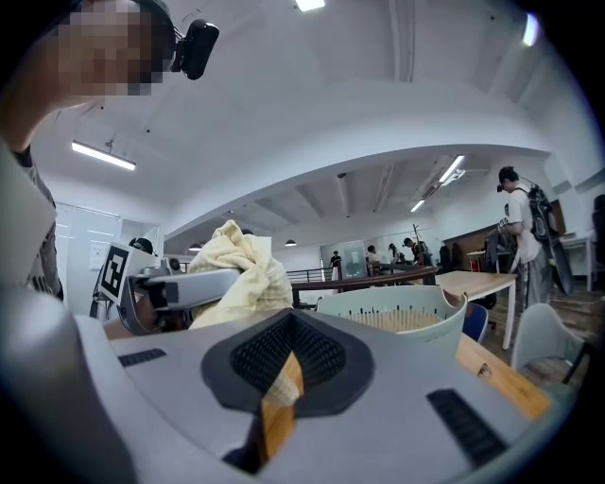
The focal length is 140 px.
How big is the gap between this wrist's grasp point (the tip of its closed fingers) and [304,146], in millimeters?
1683

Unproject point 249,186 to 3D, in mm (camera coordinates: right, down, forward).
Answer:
(-593, -650, 1602)

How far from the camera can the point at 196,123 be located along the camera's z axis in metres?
1.649

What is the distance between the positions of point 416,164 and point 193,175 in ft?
17.274

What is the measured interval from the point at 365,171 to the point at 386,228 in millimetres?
3221

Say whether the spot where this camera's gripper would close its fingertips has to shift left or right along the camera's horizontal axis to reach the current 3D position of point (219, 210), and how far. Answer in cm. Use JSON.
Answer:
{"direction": "left", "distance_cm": 110.6}

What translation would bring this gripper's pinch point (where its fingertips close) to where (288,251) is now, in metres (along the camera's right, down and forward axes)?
(-0.465, 0.468, 6.644)

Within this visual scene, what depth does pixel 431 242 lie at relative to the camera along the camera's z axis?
15.269ft

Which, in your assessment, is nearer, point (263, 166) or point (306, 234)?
point (263, 166)

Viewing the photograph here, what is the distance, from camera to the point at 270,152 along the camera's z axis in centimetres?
158.6

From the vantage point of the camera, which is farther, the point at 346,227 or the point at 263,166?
the point at 346,227

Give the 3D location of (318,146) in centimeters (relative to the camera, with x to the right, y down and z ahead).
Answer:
(20.2, -98.2, 132.9)

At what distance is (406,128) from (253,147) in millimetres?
1857

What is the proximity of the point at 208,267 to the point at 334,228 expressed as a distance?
21.231 feet

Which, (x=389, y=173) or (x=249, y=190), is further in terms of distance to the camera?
(x=389, y=173)

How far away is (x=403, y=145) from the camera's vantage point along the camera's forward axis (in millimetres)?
984

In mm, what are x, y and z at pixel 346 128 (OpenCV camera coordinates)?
(504, -1194, 1240)

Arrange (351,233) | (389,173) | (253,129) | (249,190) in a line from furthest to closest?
(351,233)
(389,173)
(253,129)
(249,190)

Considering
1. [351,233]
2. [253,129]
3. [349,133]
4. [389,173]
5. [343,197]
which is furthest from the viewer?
[351,233]

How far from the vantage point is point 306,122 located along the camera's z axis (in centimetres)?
146.4

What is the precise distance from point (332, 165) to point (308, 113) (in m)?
0.973

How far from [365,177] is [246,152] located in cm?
325.9

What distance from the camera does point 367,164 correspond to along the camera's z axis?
1210 mm

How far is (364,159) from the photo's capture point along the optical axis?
1.146m

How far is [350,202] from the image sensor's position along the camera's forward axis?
5.127m

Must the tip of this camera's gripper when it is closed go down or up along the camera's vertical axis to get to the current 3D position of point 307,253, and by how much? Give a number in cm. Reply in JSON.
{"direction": "down", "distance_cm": 53.3}

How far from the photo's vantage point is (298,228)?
6.763 m
